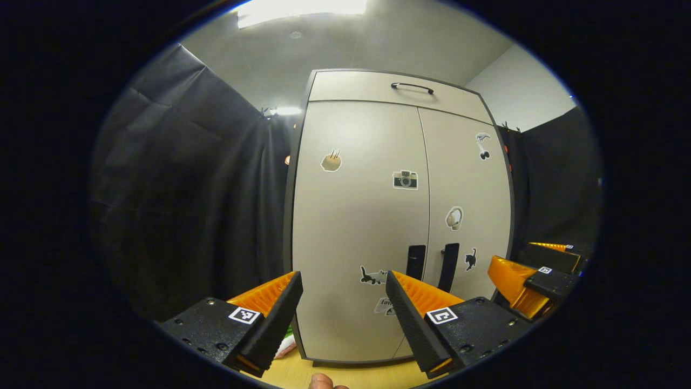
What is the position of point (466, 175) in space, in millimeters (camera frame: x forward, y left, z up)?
(296, -254, 53)

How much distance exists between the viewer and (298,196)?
0.294 m

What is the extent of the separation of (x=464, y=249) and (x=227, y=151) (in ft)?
3.066

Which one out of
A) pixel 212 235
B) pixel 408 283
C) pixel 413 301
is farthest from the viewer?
pixel 212 235

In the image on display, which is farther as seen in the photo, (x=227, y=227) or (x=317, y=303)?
(x=227, y=227)

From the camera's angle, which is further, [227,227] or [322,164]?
[227,227]

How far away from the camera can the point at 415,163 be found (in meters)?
0.300

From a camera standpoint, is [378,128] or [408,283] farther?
[378,128]

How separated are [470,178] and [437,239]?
6.42 inches

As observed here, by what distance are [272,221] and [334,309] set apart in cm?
69.1

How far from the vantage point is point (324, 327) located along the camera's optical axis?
271mm

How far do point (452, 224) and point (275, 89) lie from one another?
59.37 inches

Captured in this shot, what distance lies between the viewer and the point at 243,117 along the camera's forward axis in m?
0.721

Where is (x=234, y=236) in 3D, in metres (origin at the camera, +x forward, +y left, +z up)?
(0.670, 0.517, -0.206)

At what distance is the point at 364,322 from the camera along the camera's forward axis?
0.270 meters

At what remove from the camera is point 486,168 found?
0.965 ft

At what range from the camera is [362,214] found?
11.50 inches

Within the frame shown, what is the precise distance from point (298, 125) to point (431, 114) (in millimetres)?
292

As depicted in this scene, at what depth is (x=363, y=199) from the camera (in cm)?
29.5

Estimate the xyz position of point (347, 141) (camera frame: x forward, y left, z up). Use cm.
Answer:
(30.5, -0.4, 11.8)

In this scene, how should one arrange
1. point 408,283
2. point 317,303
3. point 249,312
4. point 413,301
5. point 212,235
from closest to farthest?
point 249,312, point 413,301, point 408,283, point 317,303, point 212,235

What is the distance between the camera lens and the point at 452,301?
77mm

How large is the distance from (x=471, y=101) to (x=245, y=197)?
1.024 metres
